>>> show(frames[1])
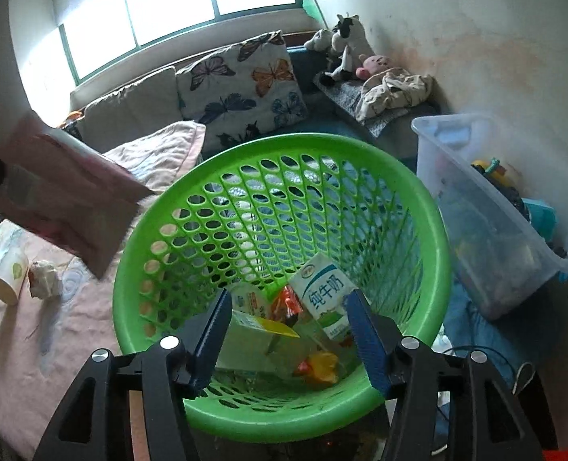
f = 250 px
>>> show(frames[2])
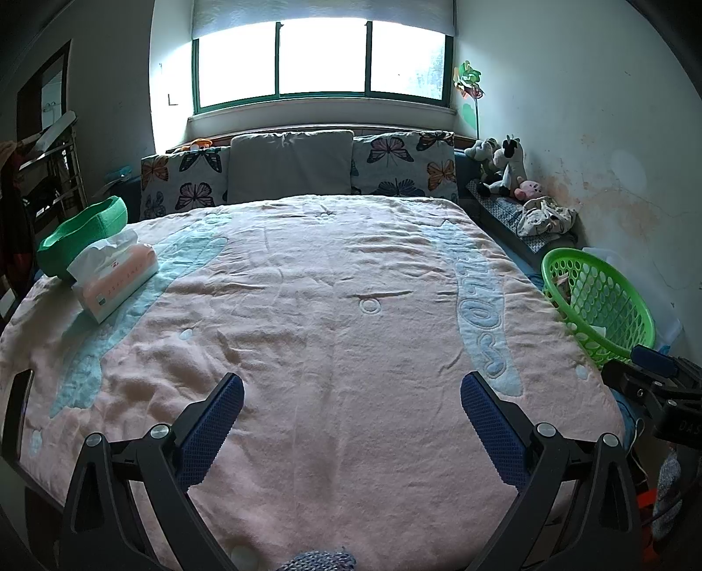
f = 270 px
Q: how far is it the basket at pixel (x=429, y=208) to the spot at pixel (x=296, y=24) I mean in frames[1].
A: 197.2 cm
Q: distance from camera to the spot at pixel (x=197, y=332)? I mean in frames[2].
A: 28.3 cm
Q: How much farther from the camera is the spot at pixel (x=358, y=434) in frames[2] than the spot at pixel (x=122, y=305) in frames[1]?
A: 4.4 cm
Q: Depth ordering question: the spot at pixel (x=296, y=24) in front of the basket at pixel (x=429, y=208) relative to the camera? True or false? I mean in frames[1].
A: False
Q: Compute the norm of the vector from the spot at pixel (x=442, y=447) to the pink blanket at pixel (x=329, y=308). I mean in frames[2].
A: 19.8 cm
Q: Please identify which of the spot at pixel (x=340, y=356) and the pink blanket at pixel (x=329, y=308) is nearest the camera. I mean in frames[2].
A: The spot at pixel (x=340, y=356)
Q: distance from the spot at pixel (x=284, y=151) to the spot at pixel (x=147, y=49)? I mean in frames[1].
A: 193.1 cm
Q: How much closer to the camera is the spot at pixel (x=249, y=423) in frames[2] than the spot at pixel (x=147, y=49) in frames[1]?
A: 108.3 cm
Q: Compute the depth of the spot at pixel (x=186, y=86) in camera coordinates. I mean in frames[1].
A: 94.6 cm
